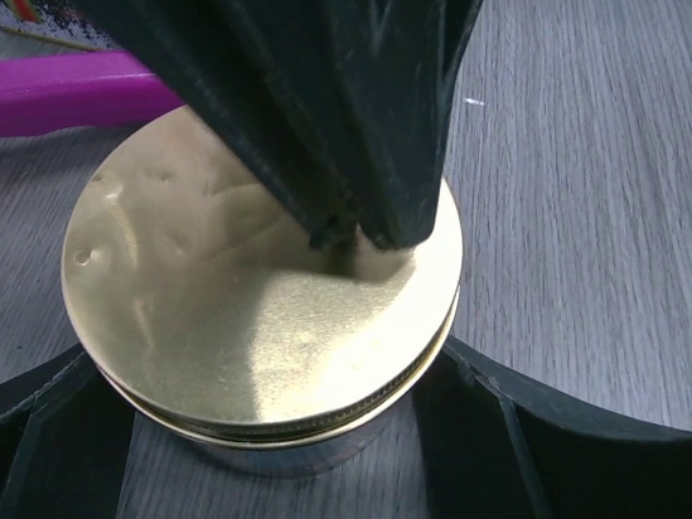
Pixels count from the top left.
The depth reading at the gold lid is 9.2 cm.
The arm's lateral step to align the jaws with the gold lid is 0.4 cm to the left.
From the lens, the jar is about 9.3 cm away.
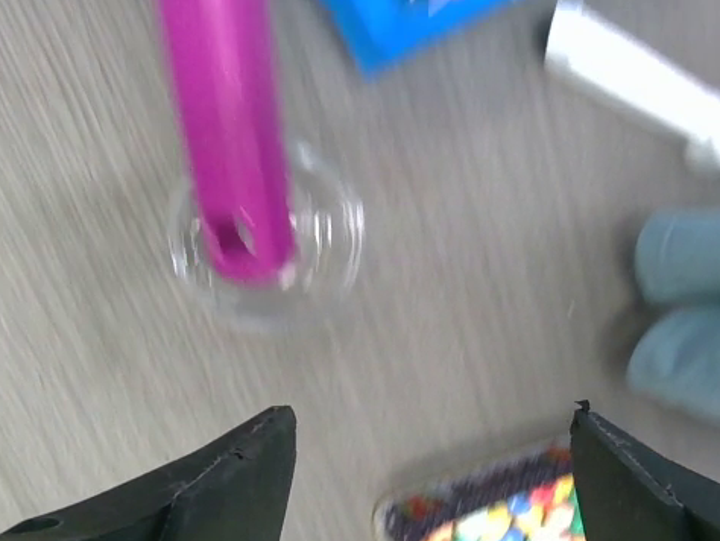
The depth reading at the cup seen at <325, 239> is 32.8 cm.
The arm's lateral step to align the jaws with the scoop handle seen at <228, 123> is 5.1 cm to the left.
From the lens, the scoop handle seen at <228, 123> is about 14.7 cm away.
